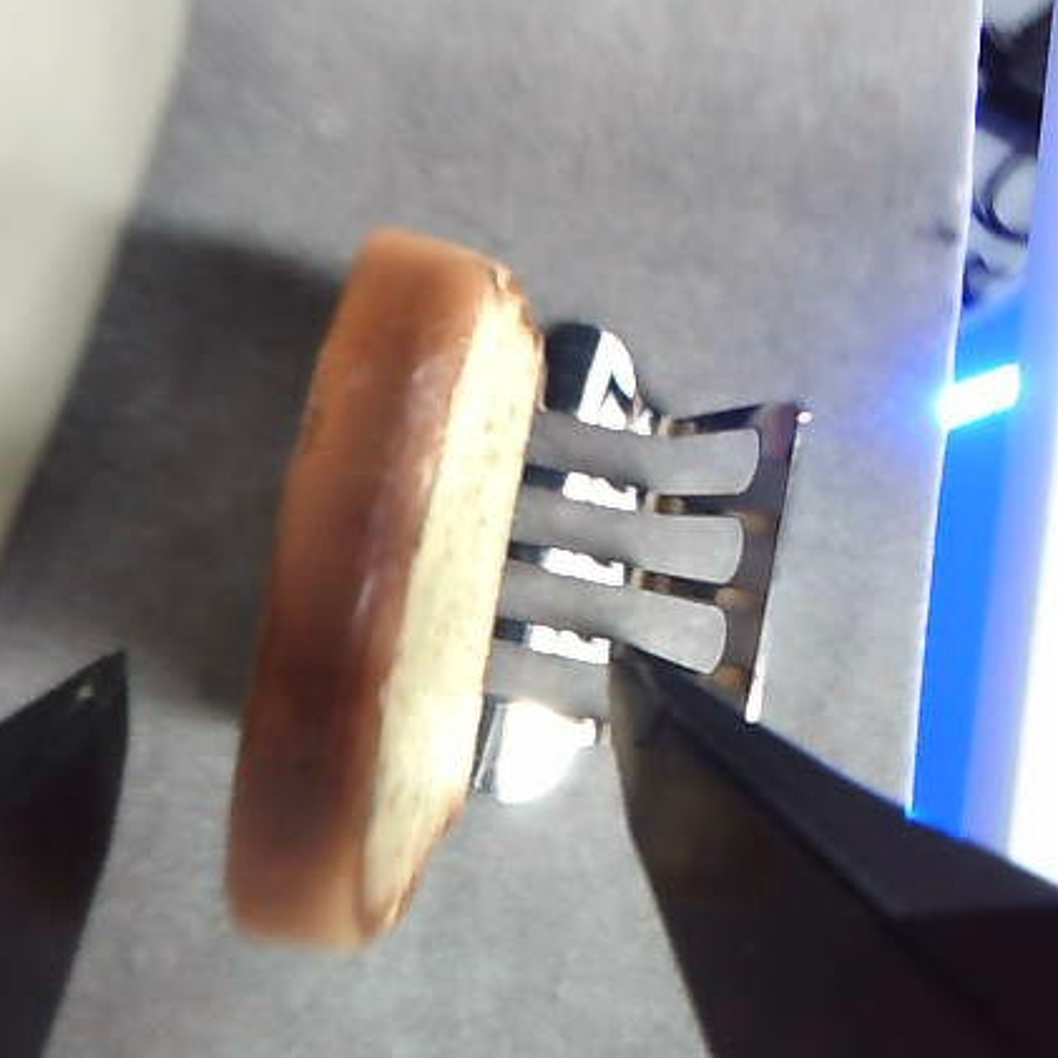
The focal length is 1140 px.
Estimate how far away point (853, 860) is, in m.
0.08
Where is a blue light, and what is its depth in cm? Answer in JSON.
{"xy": [958, 410], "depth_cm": 28.7}
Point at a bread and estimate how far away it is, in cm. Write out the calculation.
Location: (428, 380)
Edge pixels: (320, 943), (446, 246)
Size in pixels = √((446 - 320)² + (943 - 246)²) = 708 px
Physical size ≈ 9.4 cm
Depth = focal length × physical size / size in pixels = 1140 × 9.4 / 708 = 15.1 cm
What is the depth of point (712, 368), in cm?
28.6
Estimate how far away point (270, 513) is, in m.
0.28
